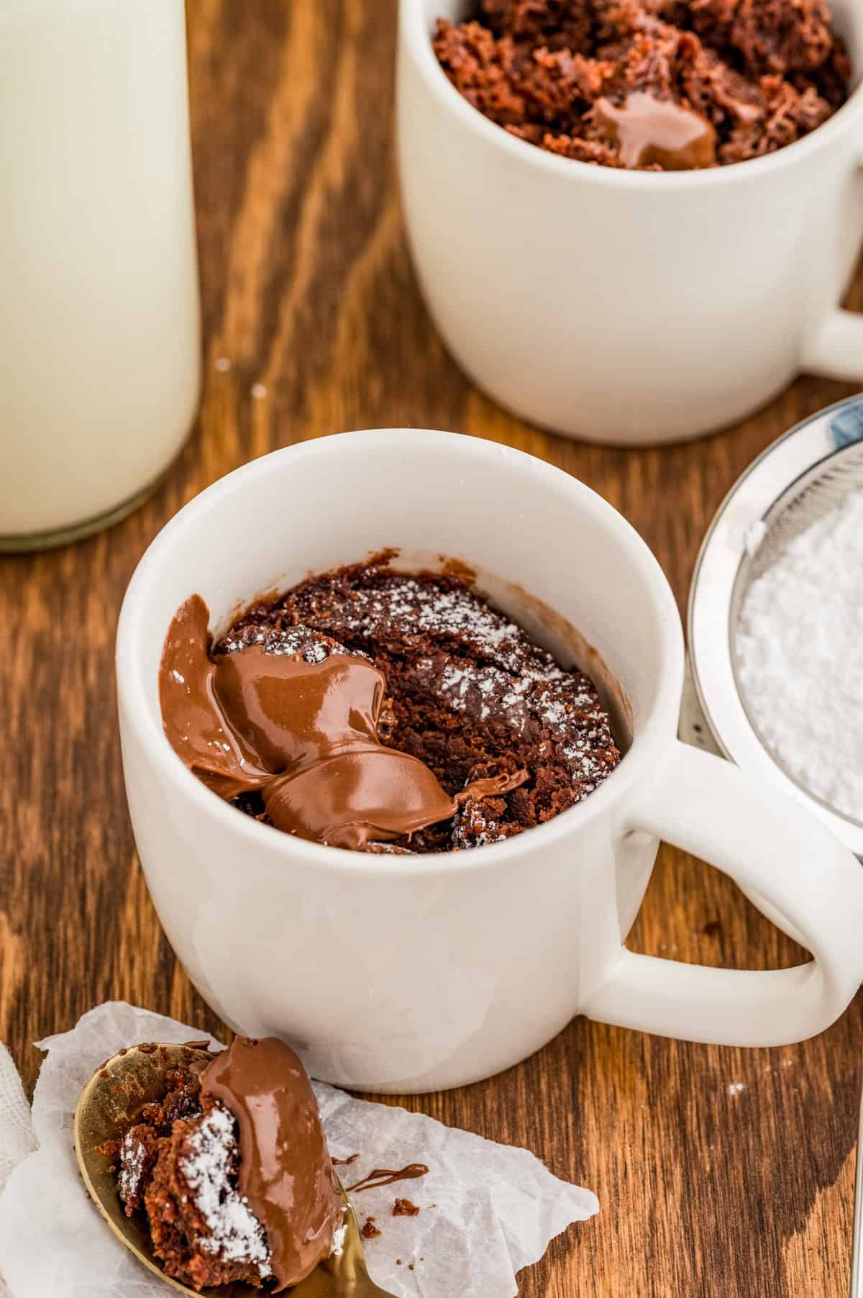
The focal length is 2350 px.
The estimated distance from the mug rim @ column 369, row 860 to the chocolate mug cake @ column 382, row 711 is 5.5 centimeters.
Seen from the camera, the chocolate mug cake @ column 382, row 711 lies at a depth of 37.8 centimeters.
In this photo, of the point at column 40, row 485 and the mug rim @ column 369, row 860, the one closer to the camera is the mug rim @ column 369, row 860.
The camera sees the melted chocolate spread @ column 298, row 740 at a depth of 36.6 centimeters.
The distance separating the point at column 848, row 28 and the melted chocolate spread @ column 298, row 740 is roughly 18.6 centimeters.
The point at column 84, row 333 is at a depth of 40.9 centimeters.
In camera coordinates, the point at column 848, row 28 has a depth of 45.0 centimeters.
The point at column 570, row 702 sits 38.4 centimeters from the camera.
